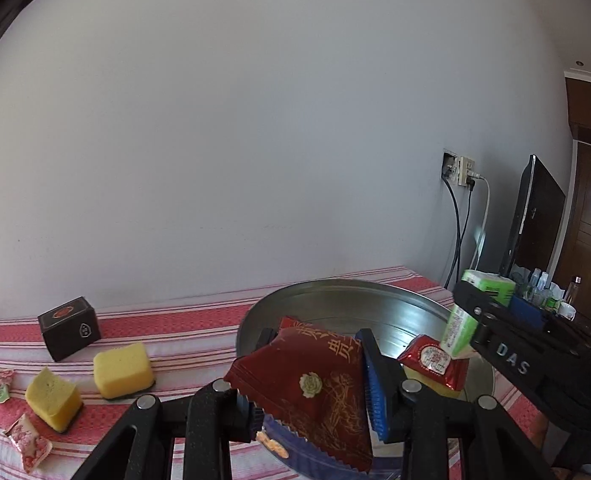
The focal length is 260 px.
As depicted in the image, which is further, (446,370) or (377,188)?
(377,188)

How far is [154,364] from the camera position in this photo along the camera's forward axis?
244 mm

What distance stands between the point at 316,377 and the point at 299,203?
0.379 m

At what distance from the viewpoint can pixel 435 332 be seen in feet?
0.955

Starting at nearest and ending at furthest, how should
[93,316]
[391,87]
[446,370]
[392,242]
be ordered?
[446,370], [93,316], [391,87], [392,242]

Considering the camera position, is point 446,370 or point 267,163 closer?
point 446,370

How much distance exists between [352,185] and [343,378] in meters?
0.432

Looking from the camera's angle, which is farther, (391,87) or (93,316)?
(391,87)

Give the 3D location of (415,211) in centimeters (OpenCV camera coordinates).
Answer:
(27.9, -7.1, 56.9)

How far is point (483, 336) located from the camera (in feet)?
0.317

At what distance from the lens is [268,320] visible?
28.6 cm

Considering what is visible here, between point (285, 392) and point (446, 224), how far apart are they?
721mm

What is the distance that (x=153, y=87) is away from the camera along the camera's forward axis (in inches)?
11.15

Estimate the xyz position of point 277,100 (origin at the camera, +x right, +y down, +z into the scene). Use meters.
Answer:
(-0.032, -0.218, 0.367)

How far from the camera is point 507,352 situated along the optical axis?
0.081m

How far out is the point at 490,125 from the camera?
0.624 metres

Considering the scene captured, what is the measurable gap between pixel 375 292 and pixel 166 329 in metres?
0.296

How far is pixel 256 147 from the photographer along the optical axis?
1.244ft

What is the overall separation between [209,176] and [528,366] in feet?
1.307

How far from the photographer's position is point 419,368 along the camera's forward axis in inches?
7.99

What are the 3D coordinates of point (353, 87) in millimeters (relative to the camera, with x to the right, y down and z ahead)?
(99, -281, 410)

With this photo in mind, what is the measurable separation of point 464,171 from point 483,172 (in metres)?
0.152

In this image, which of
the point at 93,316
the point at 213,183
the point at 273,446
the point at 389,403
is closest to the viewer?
the point at 389,403
